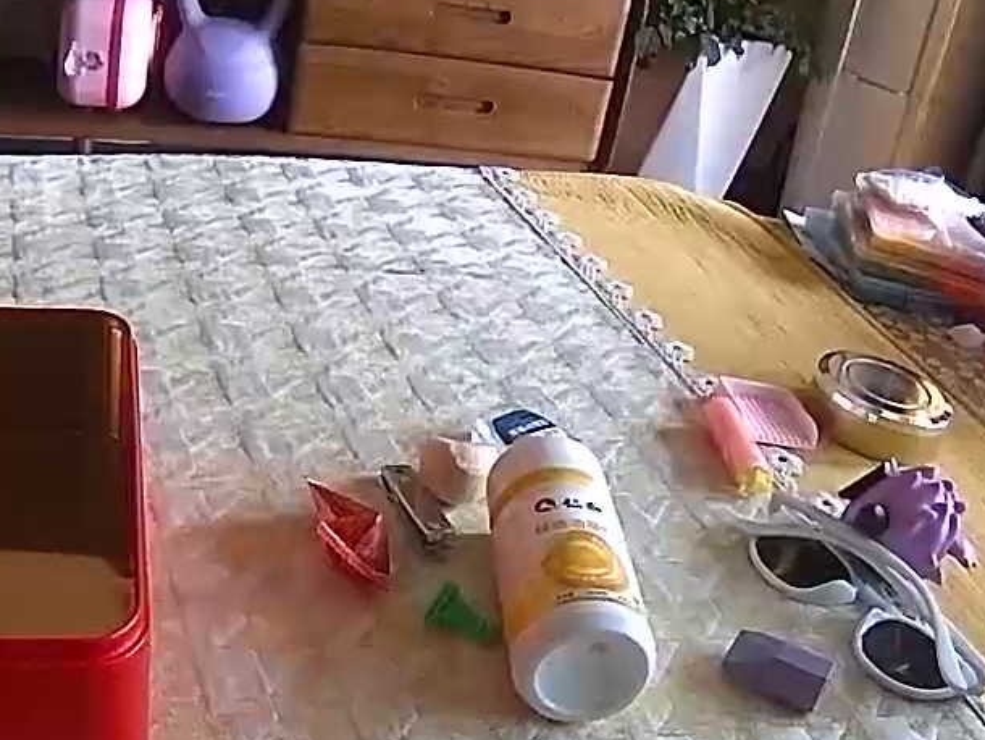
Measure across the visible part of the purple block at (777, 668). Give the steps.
True size ≈ 3.6 cm
Endpoints: (730, 644), (821, 690)
Size in the image = sqrt((821 - 730)^2 + (690 - 644)^2) = 102 px
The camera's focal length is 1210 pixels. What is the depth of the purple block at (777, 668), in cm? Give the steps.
Distance = focal length * true size / size in the image = 1210 * 3.6 / 102 = 42.7 cm
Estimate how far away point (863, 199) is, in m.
0.794
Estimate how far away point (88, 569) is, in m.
0.397
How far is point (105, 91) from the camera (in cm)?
169.6
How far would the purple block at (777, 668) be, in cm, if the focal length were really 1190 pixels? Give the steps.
Distance = focal length * true size / size in the image = 1190 * 3.6 / 102 = 42.0 cm
